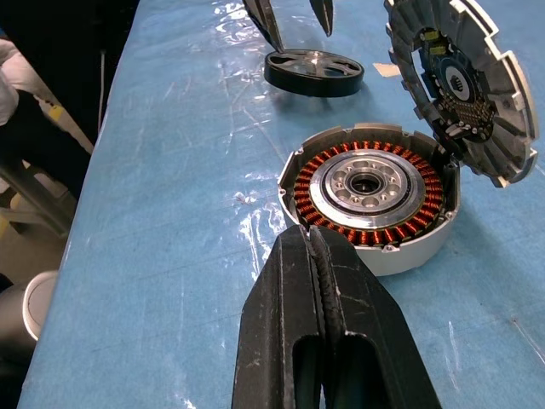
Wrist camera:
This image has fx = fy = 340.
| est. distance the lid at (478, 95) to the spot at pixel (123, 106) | 317 millimeters |
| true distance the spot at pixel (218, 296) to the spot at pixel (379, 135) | 132 millimeters |
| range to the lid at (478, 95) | 127 millimeters |
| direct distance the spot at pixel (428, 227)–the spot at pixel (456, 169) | 34 millimeters |
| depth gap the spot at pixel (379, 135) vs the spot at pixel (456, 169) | 37 millimeters |
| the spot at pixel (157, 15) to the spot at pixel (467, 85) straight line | 521 millimeters |
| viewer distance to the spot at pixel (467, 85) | 130 millimeters |
